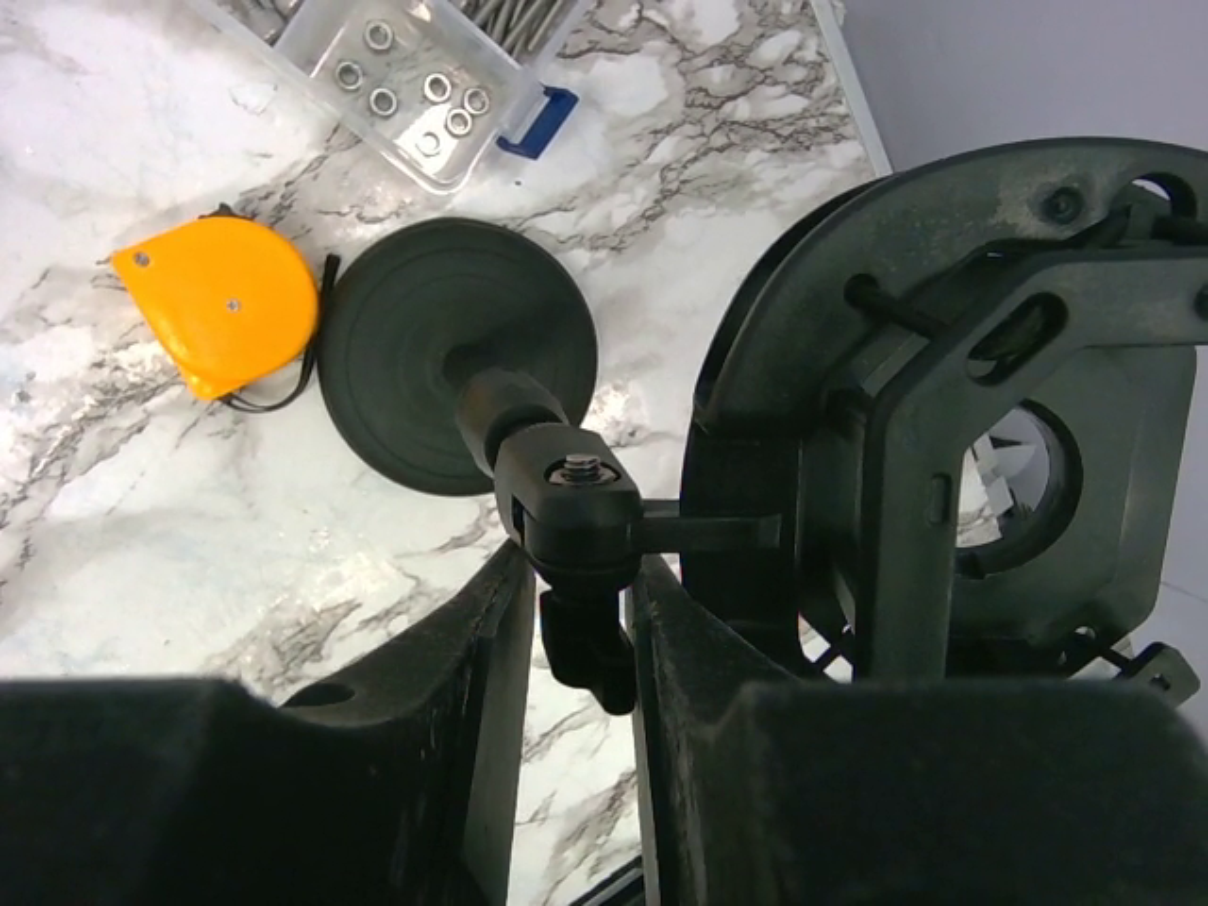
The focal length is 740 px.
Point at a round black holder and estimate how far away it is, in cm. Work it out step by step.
Position in the image: (446, 293)
Opposite edges: (344, 435), (561, 268)
Size in pixels = √((561 − 344)² + (435 − 268)²) = 274 px
Actual size ≈ 10.7 cm
Depth = focal length × actual size ÷ size in pixels = 740 × 10.7 ÷ 274 = 28.9 cm
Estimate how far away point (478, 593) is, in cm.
11.4
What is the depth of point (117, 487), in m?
0.277
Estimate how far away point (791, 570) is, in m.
0.136
